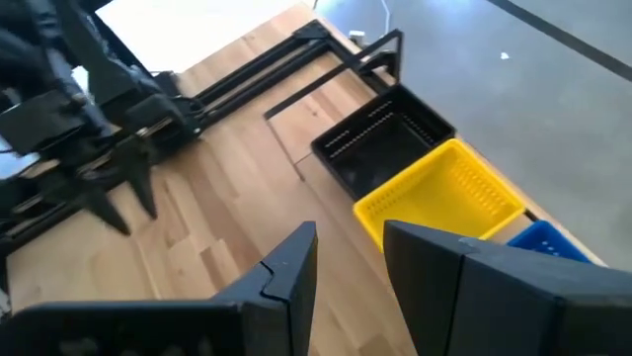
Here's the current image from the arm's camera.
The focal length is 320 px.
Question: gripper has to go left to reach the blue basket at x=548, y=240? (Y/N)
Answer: N

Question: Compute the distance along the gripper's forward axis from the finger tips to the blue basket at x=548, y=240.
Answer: ~0.196 meters

